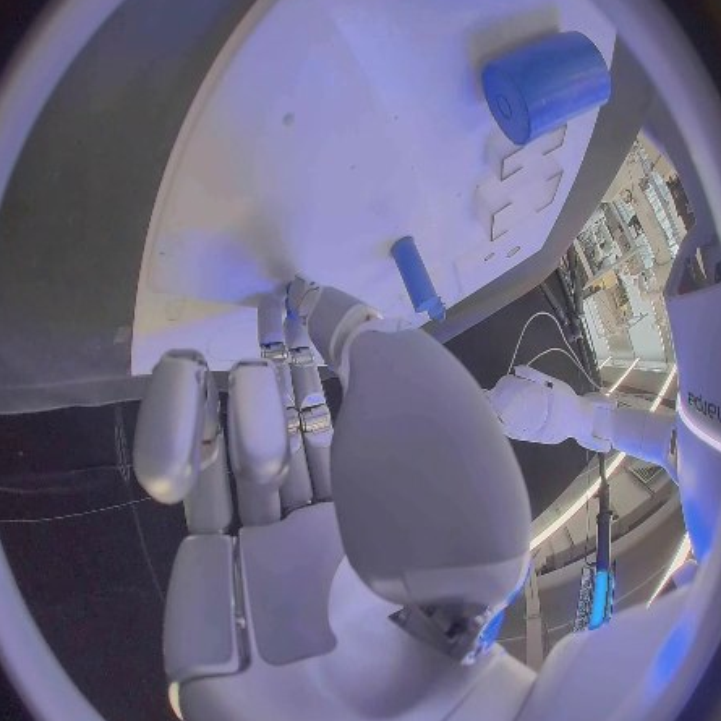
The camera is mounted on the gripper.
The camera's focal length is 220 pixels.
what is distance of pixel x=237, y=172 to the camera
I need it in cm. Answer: around 6.8 centimeters
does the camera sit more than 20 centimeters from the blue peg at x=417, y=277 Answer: no
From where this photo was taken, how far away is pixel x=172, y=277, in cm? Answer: around 9.0 centimeters
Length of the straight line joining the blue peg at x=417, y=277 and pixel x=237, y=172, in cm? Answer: around 10.4 centimeters
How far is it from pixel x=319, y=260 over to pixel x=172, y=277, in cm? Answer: around 9.1 centimeters
